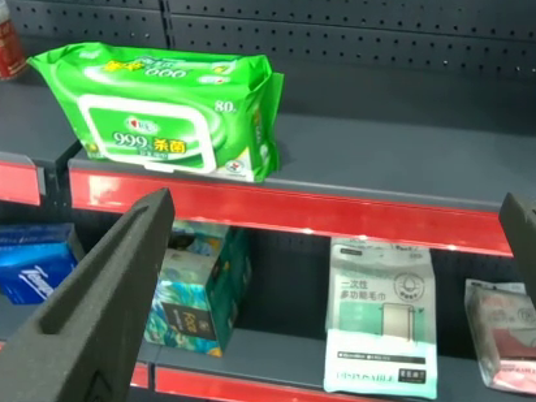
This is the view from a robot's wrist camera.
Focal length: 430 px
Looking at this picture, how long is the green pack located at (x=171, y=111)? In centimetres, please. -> 17.1
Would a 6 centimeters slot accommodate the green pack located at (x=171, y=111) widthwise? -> no
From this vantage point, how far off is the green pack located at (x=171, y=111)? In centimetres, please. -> 32.4
